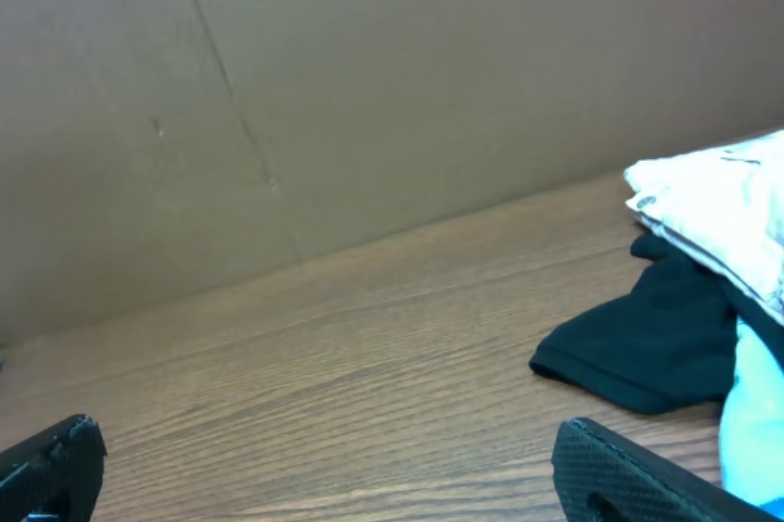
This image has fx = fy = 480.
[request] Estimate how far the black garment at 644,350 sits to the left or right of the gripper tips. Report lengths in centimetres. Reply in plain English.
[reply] Measured left/right from the fingertips, the black garment at 644,350 sits 20.2 cm to the right.
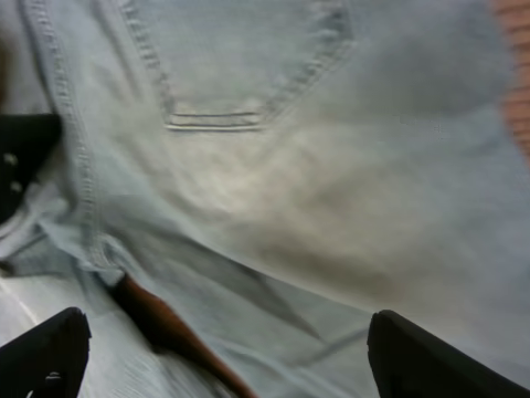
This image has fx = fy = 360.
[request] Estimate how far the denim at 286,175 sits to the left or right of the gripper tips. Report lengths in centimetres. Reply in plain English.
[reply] Measured left/right from the fingertips, the denim at 286,175 sits 3.6 cm to the right.
